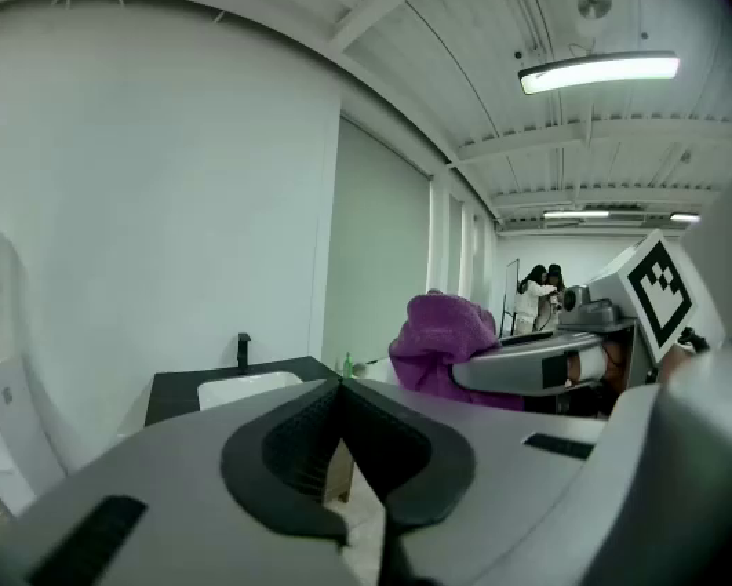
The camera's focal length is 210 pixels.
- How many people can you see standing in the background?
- There are two people standing in the background.
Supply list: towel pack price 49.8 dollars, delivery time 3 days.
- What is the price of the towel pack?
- 49.8 dollars
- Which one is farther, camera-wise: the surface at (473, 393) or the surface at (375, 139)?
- The surface at (375, 139) is deeper.
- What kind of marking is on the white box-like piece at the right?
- It has a black-and-white square marker with a blocky, pixel-like pattern.
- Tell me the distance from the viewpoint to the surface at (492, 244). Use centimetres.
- That's 470 centimetres.
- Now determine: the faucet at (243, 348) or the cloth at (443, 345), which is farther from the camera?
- The faucet, I'd say.
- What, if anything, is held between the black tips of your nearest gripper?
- Nothing; the black tips are closed together with no object between them.
